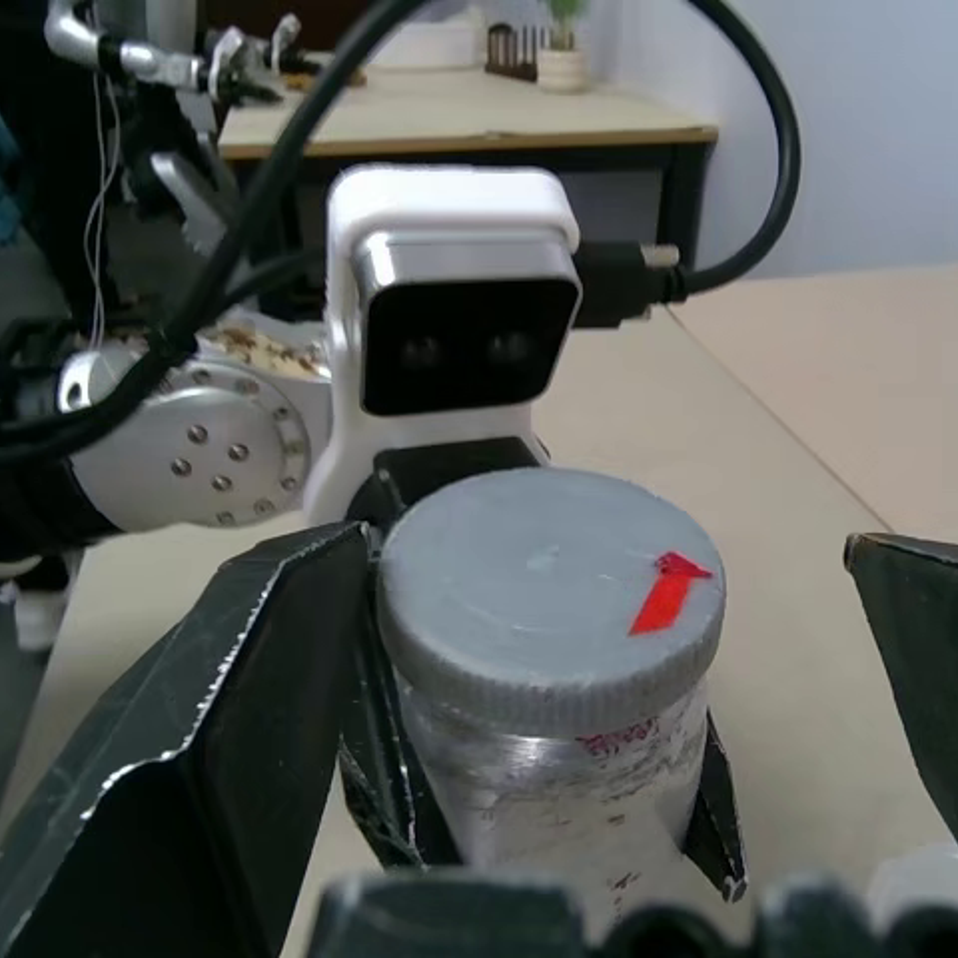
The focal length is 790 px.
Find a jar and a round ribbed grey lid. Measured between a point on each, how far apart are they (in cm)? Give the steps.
Jar: at (547, 673), depth ≈ 8.8 cm
Round ribbed grey lid: at (515, 579), depth ≈ 10.2 cm
Offset across the image ≈ 1.0 cm
Depth offset = 10.2 - 8.8 = 1.4 cm
Distance = √(offset across the image² + depth offset²) = √(1.0² + 1.4²) = 1.7 cm
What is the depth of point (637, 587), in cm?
10.1
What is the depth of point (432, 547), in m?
0.108
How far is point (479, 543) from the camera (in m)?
0.109
